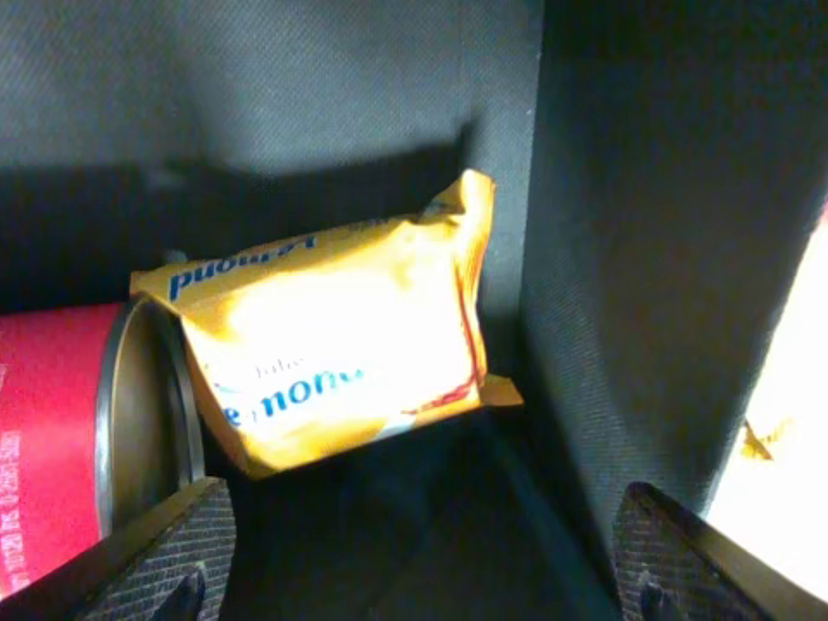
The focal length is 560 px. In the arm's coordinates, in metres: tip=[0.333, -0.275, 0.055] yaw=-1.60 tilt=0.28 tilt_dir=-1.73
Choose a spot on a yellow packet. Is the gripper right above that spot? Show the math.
Yellow packet: pixel (330, 318)
Spot straight below the gripper: (377, 405)
Offset right in the picture: about -0.008 m
Offset up in the picture: about 0.021 m
Picture right, in the arm's axes = (cos(yaw), sin(yaw)) = (cos(-1.60), sin(-1.60)) = (-0.029, -1.000)
Picture up, in the arm's axes = (-sin(yaw), cos(yaw)) = (1.000, -0.029)
Move = offset right * picture right + offset up * picture up = -0.008 * (-0.029, -1.000) + 0.021 * (1.000, -0.029) = (0.021, 0.007) m
Goal = tip + move = (0.333, -0.275) + (0.021, 0.007) = (0.354, -0.268) m
Distance to move = sqrt(0.021^2 + 0.007^2) = 0.022 m
Lined up (within 0.02 m)? 0.022 >= 0.02, so no
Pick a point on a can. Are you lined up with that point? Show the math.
Can: pixel (33, 432)
Spot straight below the gripper: (377, 405)
Offset right in the picture: about -0.053 m
Offset up in the picture: about 0.022 m (as if seen from straight overhead; perspective puts the point's pixel below the landing spot)
Picture right, in the arm's axes = (cos(yaw), sin(yaw)) = (cos(-1.60), sin(-1.60)) = (-0.029, -1.000)
Picture up, in the arm's axes = (-sin(yaw), cos(yaw)) = (1.000, -0.029)
Move = offset right * picture right + offset up * picture up = -0.053 * (-0.029, -1.000) + 0.022 * (1.000, -0.029) = (0.024, 0.052) m
Goal = tip + move = (0.333, -0.275) + (0.024, 0.052) = (0.357, -0.223) m
Distance to move = sqrt(0.024^2 + 0.052^2) = 0.057 m
Lined up (within 0.02 m)? 0.057 >= 0.02, so no
